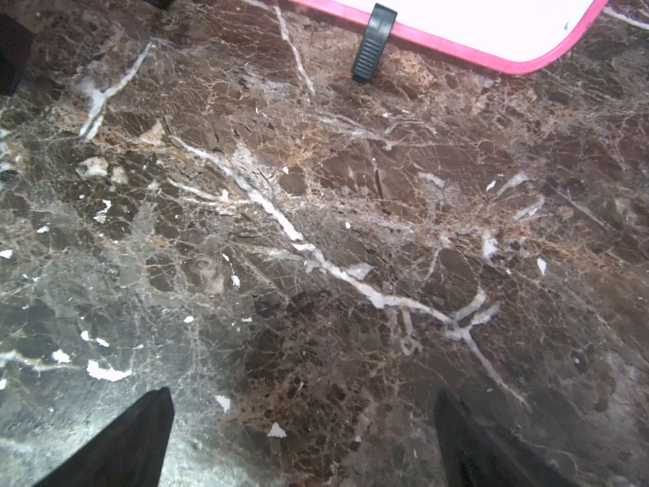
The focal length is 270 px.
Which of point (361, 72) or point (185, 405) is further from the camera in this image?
point (361, 72)

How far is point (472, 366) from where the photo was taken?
0.146m

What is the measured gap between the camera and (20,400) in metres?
0.113

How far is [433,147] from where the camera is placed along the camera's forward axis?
17.3 cm

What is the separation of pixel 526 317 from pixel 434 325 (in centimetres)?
5.1

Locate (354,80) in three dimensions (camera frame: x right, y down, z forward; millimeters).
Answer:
(18, -96, 177)

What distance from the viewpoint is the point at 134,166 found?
0.147 m

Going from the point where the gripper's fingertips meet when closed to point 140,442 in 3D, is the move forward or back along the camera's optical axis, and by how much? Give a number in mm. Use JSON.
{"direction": "back", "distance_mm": 20}

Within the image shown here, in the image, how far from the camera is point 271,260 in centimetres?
14.5

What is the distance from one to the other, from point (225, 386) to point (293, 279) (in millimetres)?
59

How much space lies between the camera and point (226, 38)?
174mm

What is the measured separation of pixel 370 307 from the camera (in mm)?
146

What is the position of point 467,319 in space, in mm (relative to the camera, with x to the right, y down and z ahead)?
(75, 38, 151)

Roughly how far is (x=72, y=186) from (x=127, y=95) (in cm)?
6.0

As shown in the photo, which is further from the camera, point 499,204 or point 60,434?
point 499,204

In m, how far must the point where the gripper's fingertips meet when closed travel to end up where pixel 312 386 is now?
0.041

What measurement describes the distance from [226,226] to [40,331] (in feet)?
0.332

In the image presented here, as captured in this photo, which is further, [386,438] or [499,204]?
[499,204]

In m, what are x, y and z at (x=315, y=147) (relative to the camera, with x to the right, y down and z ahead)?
(-0.006, -0.053, 0.163)

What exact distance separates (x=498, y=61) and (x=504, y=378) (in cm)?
16.2

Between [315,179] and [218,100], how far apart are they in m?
0.076

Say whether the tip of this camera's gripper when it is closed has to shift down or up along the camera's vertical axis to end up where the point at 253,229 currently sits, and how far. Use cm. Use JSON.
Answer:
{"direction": "up", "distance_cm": 5.9}

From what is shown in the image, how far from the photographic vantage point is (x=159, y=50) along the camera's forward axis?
0.544 ft

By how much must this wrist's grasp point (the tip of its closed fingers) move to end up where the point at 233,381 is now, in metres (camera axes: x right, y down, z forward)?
(-0.036, 0.011, 0.035)

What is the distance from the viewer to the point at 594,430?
0.482ft
